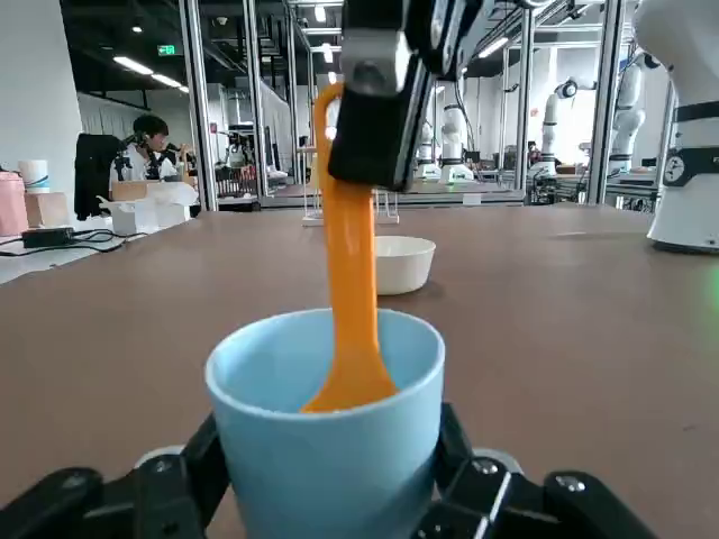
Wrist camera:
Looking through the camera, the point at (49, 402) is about 27.1 cm away.
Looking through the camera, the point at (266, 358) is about 15.3 cm away.
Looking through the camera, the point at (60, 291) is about 52.0 cm away.
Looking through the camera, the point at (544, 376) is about 28.5 cm away.
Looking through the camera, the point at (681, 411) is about 24.1 cm away.
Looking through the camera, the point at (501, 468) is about 10.0 cm away.
